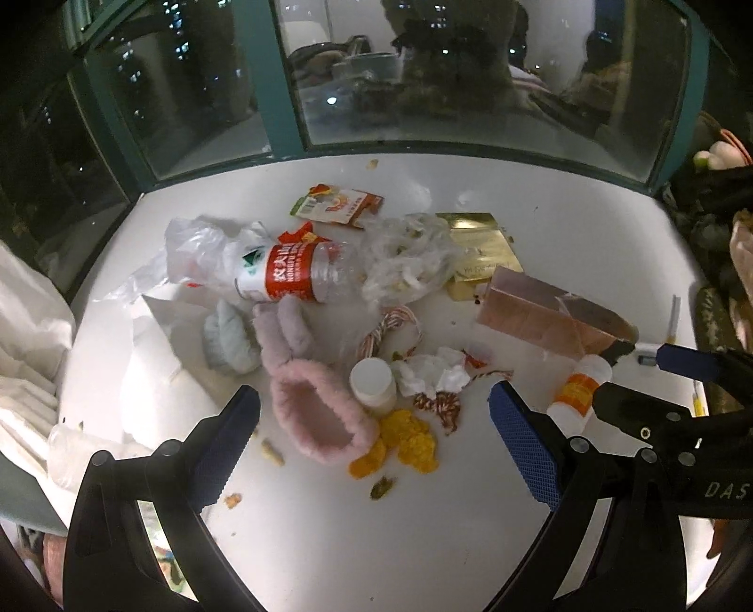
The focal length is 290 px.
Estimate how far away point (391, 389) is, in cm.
20.2
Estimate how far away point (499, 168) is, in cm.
43.7
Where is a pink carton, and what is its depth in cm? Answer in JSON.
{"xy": [546, 313], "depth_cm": 22.0}
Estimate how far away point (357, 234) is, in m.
0.363
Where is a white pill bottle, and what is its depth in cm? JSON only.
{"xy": [373, 385], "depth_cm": 19.4}
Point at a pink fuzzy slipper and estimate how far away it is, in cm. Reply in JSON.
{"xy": [320, 414], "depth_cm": 21.4}
